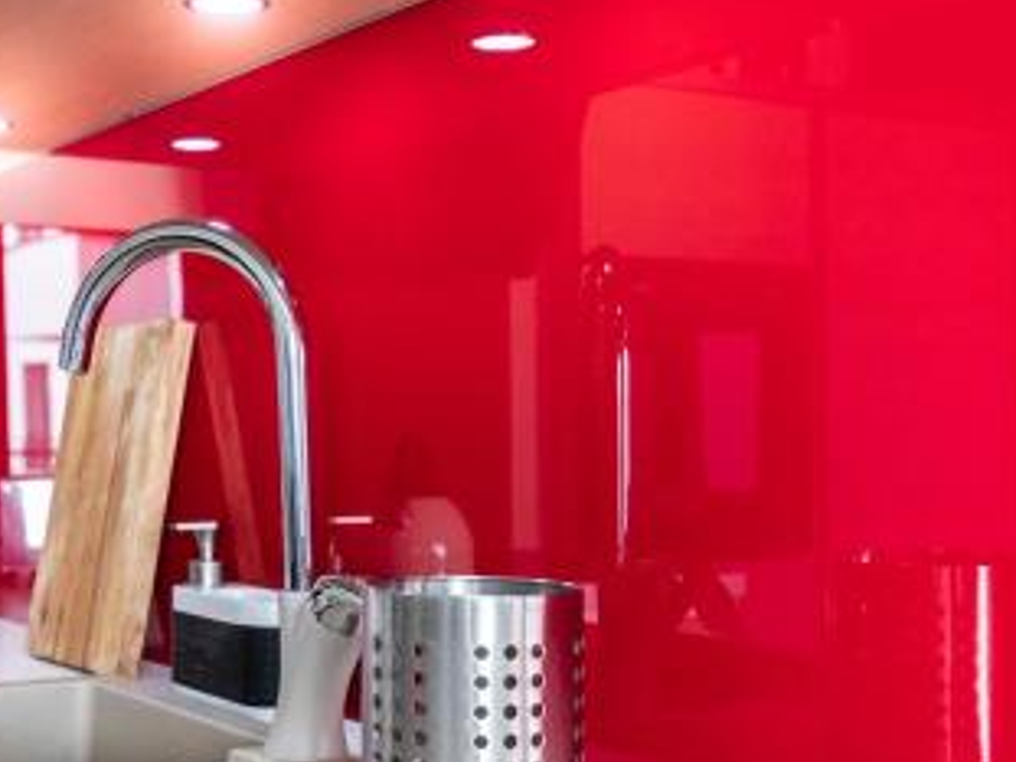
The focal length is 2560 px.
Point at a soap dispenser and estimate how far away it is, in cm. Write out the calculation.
Position in the image: (223, 629)
Edge pixels: (187, 521), (246, 704)
Span in pixels = sqrt((246 - 187)^2 + (704 - 521)^2) = 192 px
True span: about 17.0 cm
Distance = focal length * true span / span in pixels = 2560 * 17.0 / 192 = 226.7 cm
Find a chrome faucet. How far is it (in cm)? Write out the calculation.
Position in the image: (279, 331)
Edge pixels: (138, 230), (311, 577)
Span in pixels = sqrt((311 - 138)^2 + (577 - 230)^2) = 388 px
True span: about 31.5 cm
Distance = focal length * true span / span in pixels = 2560 * 31.5 / 388 = 207.8 cm
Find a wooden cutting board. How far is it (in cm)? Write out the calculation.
Position in the image: (109, 498)
Edge pixels: (76, 665), (145, 325)
Span in pixels = sqrt((145 - 76)^2 + (665 - 325)^2) = 347 px
True span: about 34.7 cm
Distance = focal length * true span / span in pixels = 2560 * 34.7 / 347 = 256.0 cm
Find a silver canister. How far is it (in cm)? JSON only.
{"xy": [475, 708], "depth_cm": 170.2}
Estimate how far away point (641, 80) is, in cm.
192.1
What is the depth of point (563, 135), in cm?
199.7
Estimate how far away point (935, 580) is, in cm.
171.1
